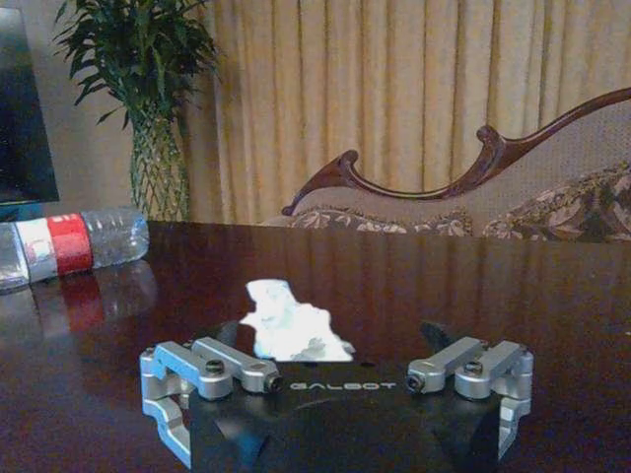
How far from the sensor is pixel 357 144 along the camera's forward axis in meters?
2.224

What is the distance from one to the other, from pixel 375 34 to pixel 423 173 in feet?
2.581

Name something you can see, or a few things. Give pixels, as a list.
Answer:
- scrap [288, 323]

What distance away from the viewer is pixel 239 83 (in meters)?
2.434

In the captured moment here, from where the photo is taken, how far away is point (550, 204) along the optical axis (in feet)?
4.086

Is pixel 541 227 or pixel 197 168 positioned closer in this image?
pixel 541 227

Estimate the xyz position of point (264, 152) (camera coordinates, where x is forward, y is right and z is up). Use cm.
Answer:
(249.5, -30.3, 56.2)

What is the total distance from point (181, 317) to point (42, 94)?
2.612m

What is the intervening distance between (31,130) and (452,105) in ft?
7.157

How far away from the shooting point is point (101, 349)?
25.1 cm

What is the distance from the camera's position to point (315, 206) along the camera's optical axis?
162.4 centimetres

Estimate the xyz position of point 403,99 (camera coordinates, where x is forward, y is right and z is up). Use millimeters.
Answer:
(2071, 495, 755)

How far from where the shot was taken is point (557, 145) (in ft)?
4.591

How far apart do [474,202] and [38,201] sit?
2.178m

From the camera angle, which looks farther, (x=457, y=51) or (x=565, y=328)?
(x=457, y=51)

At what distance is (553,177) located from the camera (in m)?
1.376

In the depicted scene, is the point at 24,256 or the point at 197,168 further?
the point at 197,168

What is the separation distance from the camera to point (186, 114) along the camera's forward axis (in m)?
2.614
